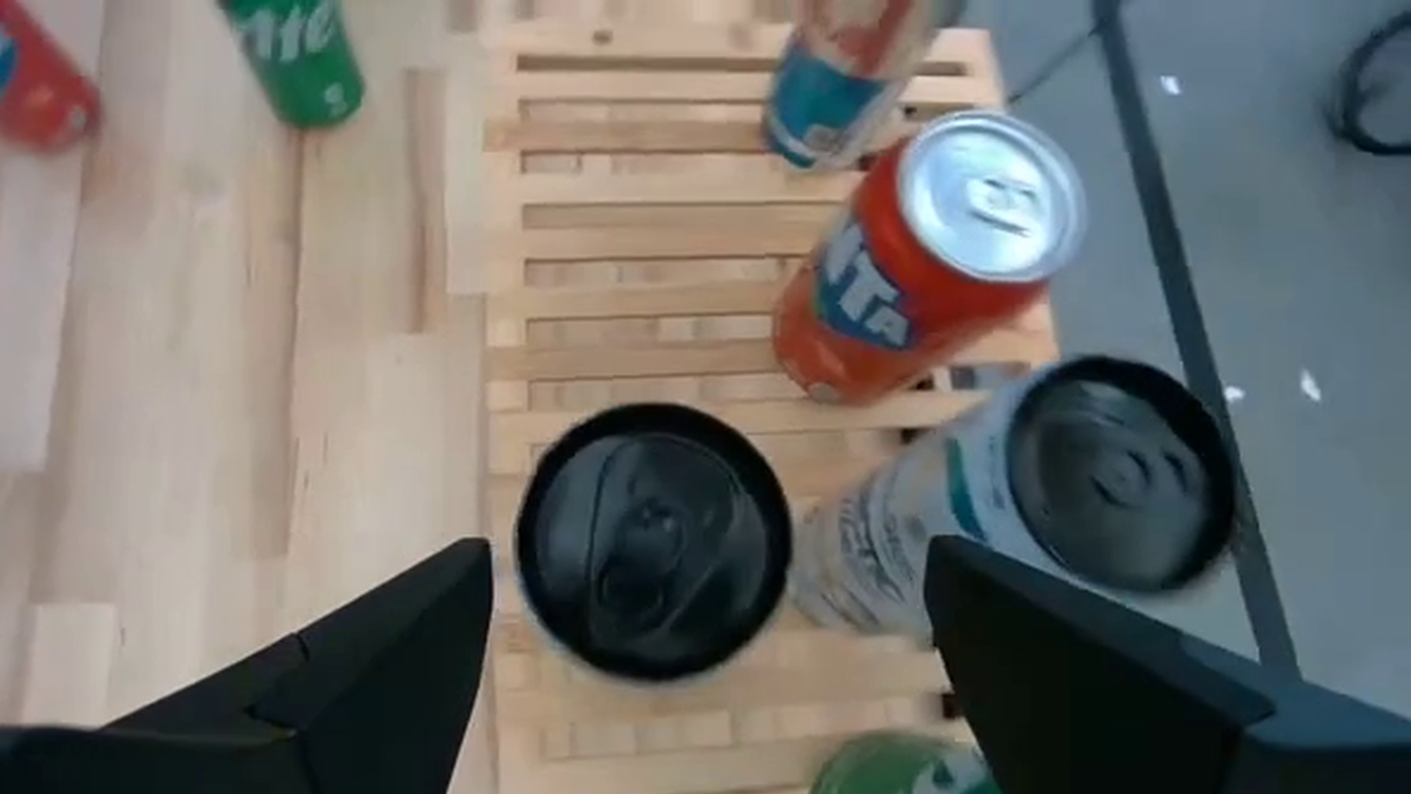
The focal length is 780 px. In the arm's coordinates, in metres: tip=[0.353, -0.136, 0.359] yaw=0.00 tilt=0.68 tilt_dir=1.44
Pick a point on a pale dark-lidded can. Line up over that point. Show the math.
Pale dark-lidded can: at (1074, 474)
Spot straight below the gripper: (595, 659)
Error right in the image ≈ 0.087 m
Error up in the image ≈ 0.028 m
Image right, in the arm's axes = (cos(yaw), sin(yaw)) = (cos(0.00), sin(0.00)) = (1.000, 0.000)
Image up, in the arm's axes = (-sin(yaw), cos(yaw)) = (0.000, 1.000)
Move = error right × image right + error up × image up = 0.087 × (1.000, 0.000) + 0.028 × (0.000, 1.000) = (0.087, 0.028) m
Goal = tip + move = (0.353, -0.136) + (0.087, 0.028) = (0.440, -0.108) m
Distance to move = √(0.087² + 0.028²) = 0.091 m
Already lined up (within 0.02 m)? 0.091 ≥ 0.02, so no
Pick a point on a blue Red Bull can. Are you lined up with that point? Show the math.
Blue Red Bull can: at (858, 39)
Spot straight below the gripper: (595, 659)
Error right in the image ≈ 0.077 m
Error up in the image ≈ 0.207 m
Image right, in the arm's axes = (cos(yaw), sin(yaw)) = (cos(0.00), sin(0.00)) = (1.000, 0.000)
Image up, in the arm's axes = (-sin(yaw), cos(yaw)) = (0.000, 1.000)
Move = error right × image right + error up × image up = 0.077 × (1.000, 0.000) + 0.207 × (0.000, 1.000) = (0.077, 0.207) m
Goal = tip + move = (0.353, -0.136) + (0.077, 0.207) = (0.430, 0.071) m
Distance to move = √(0.077² + 0.207²) = 0.221 m
Lined up (within 0.02 m)? 0.221 ≥ 0.02, so no
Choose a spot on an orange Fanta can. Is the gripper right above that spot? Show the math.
Orange Fanta can: at (953, 236)
Spot straight below the gripper: (595, 659)
Error right in the image ≈ 0.084 m
Error up in the image ≈ 0.106 m
Image right, in the arm's axes = (cos(yaw), sin(yaw)) = (cos(0.00), sin(0.00)) = (1.000, 0.000)
Image up, in the arm's axes = (-sin(yaw), cos(yaw)) = (0.000, 1.000)
Move = error right × image right + error up × image up = 0.084 × (1.000, 0.000) + 0.106 × (0.000, 1.000) = (0.084, 0.106) m
Goal = tip + move = (0.353, -0.136) + (0.084, 0.106) = (0.437, -0.030) m
Distance to move = √(0.084² + 0.106²) = 0.135 m
Lined up (within 0.02 m)? 0.135 ≥ 0.02, so no
